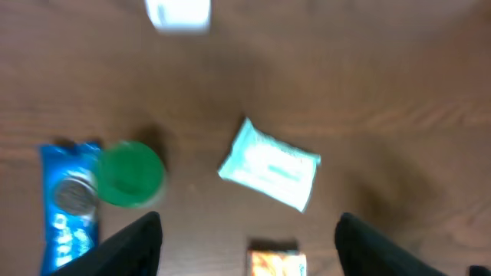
In the pointing direction, the distance still to close between the jaws and the round green container at (130, 174) is 0.137 meters.
To reach the blue biscuit packet at (70, 207), the hand has to go left.
Along where the gripper points, the separation between its tips and the blue biscuit packet at (70, 207) is 0.142 meters.
